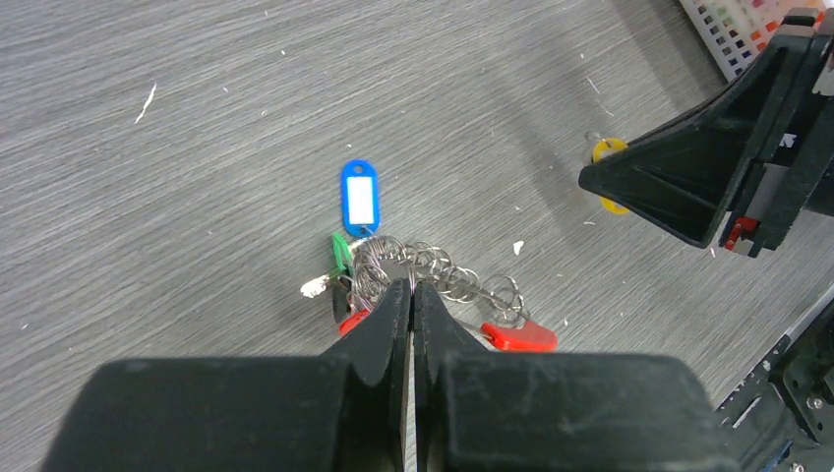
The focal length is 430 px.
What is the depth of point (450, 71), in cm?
29.9
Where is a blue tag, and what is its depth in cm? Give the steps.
Location: (360, 182)
Edges: (359, 160), (362, 237)
Size in the image = √((362 − 359)² + (237 − 160)²) = 77 px
Real size ≈ 4.8 cm
Depth = focal length × real size ÷ size in the image = 430 × 4.8 ÷ 77 = 26.8 cm
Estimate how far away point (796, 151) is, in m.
0.178
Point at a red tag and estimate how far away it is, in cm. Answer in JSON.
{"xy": [531, 338], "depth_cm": 27.3}
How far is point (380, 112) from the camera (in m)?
0.277
